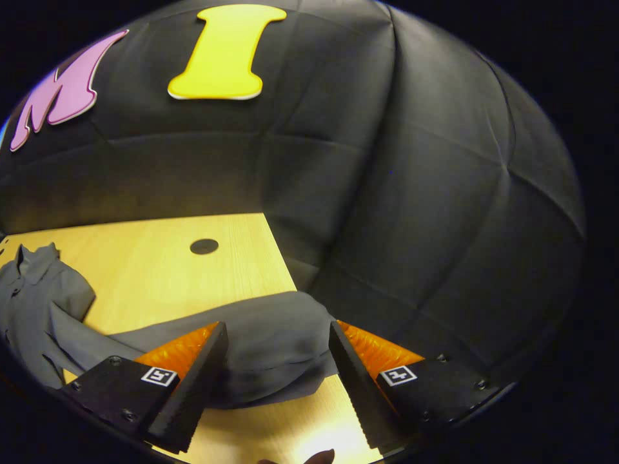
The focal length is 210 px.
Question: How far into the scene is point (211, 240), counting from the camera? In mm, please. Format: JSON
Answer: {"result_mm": 337}

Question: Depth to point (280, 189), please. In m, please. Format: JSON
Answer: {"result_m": 0.451}

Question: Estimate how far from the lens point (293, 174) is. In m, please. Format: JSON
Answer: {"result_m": 0.436}

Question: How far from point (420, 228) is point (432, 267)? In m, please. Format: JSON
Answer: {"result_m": 0.084}

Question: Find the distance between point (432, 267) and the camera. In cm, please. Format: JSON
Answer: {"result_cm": 32.9}

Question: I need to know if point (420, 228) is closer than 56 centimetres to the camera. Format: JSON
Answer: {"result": true}

